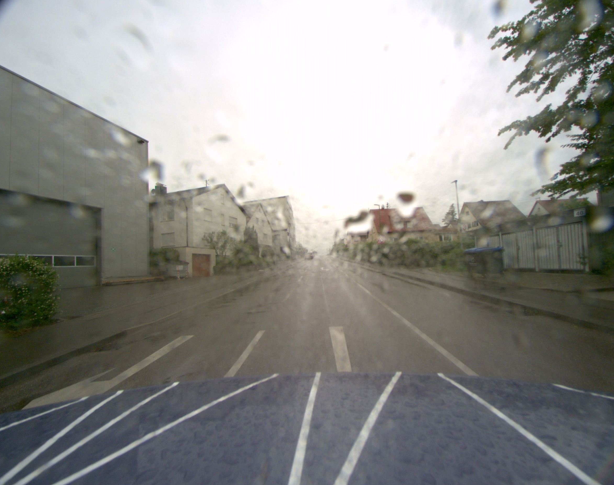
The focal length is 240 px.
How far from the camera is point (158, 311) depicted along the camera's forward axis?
7793mm

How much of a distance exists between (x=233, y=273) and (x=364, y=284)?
629 inches

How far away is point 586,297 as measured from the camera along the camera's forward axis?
19.7 feet

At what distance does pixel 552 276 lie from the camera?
8778 millimetres

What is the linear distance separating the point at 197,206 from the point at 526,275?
2725 centimetres

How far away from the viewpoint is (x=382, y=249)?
23693 millimetres

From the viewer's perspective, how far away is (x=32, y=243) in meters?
13.3

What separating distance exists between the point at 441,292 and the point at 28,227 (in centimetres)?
2015

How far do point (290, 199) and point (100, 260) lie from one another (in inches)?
2110

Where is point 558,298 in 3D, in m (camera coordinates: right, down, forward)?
(7.01, 1.55, 6.17)

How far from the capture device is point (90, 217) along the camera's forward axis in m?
15.9

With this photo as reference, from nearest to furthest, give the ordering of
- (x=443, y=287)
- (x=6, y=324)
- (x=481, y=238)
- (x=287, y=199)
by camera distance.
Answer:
(x=6, y=324), (x=443, y=287), (x=481, y=238), (x=287, y=199)

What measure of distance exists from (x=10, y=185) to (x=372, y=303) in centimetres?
1785

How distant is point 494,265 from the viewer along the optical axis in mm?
9254

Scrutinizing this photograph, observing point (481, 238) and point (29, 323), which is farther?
point (481, 238)

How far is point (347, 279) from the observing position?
13.8m

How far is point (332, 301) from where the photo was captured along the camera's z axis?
312 inches

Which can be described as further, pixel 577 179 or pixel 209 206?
pixel 209 206

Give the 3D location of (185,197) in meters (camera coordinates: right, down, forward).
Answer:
(-12.29, -4.51, 25.29)

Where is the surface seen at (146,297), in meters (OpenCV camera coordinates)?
(-6.83, 2.36, 10.46)

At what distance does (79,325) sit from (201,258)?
17.1 meters

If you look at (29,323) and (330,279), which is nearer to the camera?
(29,323)

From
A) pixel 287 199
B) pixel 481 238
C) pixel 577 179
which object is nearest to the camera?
pixel 577 179
